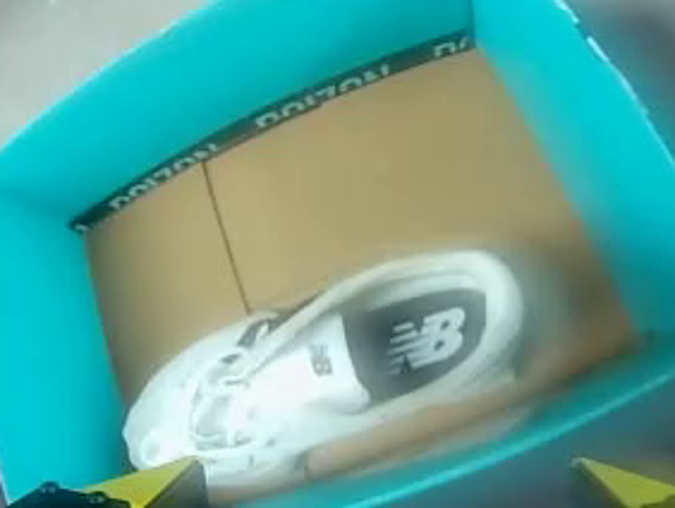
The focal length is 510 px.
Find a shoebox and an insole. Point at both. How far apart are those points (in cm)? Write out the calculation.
Shoebox: at (396, 97), depth ≈ 38.4 cm
Insole: at (405, 343), depth ≈ 29.6 cm
Offset in the image plane ≈ 18.4 cm
Depth offset = 38.4 - 29.6 = 8.8 cm
Straight-line distance = √(offset in the image plane² + depth offset²) = √(18.4² + 8.8²) = 20.4 cm
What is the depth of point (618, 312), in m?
0.326
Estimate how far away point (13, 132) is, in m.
1.540
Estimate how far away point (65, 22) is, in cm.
158.7
